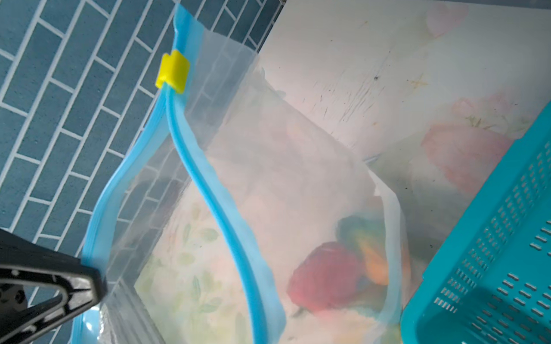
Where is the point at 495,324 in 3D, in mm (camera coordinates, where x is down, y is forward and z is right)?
(154, 318, 234)

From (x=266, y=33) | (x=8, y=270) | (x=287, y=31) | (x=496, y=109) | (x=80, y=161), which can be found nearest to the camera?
(x=8, y=270)

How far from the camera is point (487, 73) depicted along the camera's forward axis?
412mm

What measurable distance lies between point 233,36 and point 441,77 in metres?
0.414

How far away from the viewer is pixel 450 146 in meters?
0.402

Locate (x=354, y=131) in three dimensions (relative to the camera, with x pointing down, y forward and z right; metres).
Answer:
(-0.056, 0.479, 0.122)

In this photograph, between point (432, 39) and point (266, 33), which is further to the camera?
point (266, 33)

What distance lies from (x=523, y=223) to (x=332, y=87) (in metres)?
0.317

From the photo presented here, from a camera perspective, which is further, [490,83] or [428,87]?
[428,87]

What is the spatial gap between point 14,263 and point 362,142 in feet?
1.434

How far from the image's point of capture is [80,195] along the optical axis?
0.526 m

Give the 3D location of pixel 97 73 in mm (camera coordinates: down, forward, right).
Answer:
(-153, 483, -300)

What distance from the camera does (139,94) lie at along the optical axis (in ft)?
1.794

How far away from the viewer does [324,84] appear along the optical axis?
53.6 centimetres

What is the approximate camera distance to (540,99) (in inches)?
14.72

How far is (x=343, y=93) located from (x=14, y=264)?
1.594 ft

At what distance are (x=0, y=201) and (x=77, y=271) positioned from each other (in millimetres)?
492

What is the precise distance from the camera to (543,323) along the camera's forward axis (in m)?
0.301

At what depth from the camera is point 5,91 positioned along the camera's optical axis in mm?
403

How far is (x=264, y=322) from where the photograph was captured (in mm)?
62

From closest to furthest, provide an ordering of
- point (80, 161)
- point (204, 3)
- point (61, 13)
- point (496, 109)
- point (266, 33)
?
point (496, 109), point (61, 13), point (80, 161), point (204, 3), point (266, 33)

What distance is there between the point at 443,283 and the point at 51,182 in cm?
59.1

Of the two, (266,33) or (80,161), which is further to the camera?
(266,33)
